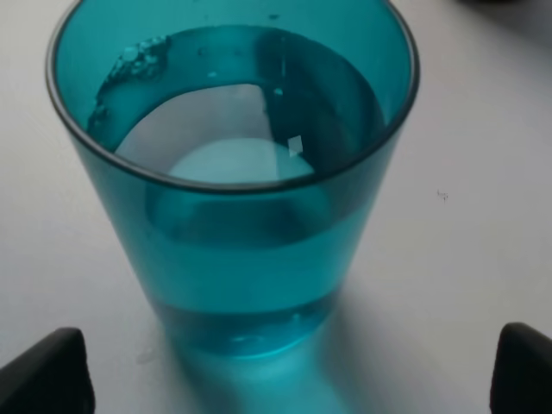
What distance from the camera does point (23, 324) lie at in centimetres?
17.3

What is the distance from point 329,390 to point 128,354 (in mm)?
65

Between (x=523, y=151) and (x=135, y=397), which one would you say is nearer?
(x=135, y=397)

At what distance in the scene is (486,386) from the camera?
0.172 m

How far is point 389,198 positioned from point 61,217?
125 mm

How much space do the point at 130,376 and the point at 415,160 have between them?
0.138 meters

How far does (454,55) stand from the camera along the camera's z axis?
0.844 feet

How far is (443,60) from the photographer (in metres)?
0.255

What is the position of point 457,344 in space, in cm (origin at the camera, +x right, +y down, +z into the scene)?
(6.1, 4.6, 17.9)

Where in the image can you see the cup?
[234,172]

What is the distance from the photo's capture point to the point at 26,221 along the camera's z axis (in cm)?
19.4

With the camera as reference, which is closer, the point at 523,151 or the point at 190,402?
the point at 190,402

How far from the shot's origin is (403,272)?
193mm

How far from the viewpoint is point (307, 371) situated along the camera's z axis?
171mm

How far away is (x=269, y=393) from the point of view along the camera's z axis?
16.6 centimetres

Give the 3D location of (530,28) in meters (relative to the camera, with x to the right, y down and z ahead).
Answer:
(0.130, -0.093, 0.275)

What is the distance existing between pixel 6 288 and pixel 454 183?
173 mm
